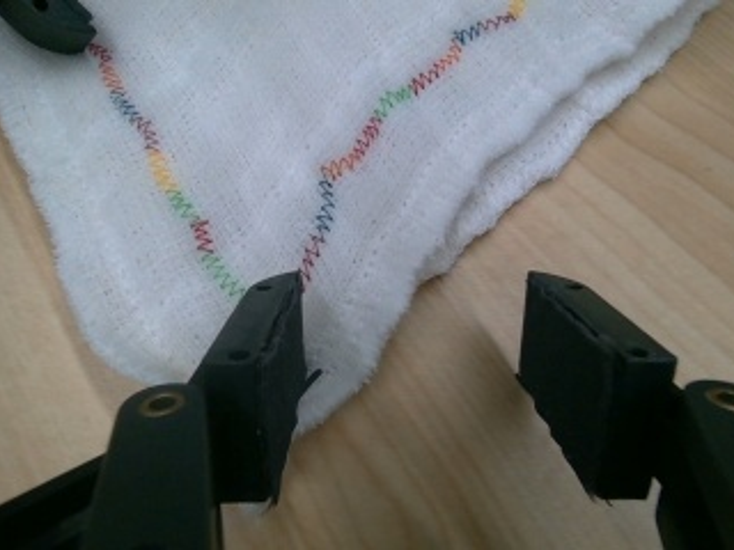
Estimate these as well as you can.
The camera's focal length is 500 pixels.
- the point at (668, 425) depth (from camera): 6.6 cm
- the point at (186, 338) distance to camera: 9.4 cm
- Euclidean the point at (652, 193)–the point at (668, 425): 8.5 cm
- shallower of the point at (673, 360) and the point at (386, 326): The point at (673, 360)
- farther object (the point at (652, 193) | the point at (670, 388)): The point at (652, 193)
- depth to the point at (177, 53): 14.0 cm
